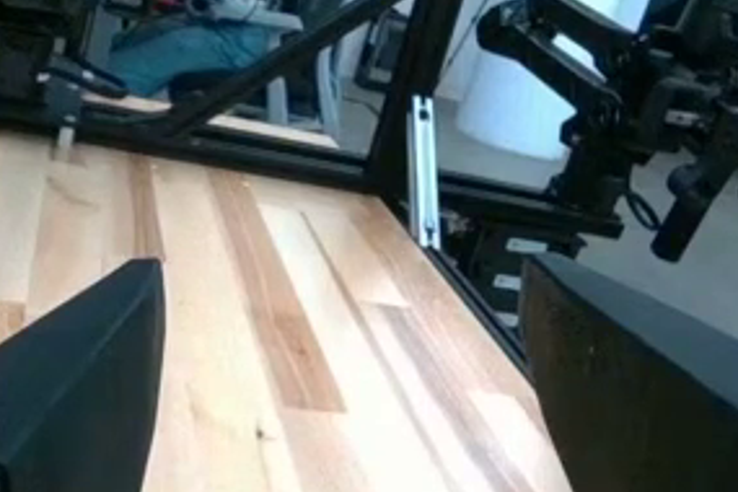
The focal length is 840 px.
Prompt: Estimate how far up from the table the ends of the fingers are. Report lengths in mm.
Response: 214mm

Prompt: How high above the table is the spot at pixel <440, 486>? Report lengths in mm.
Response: 0mm

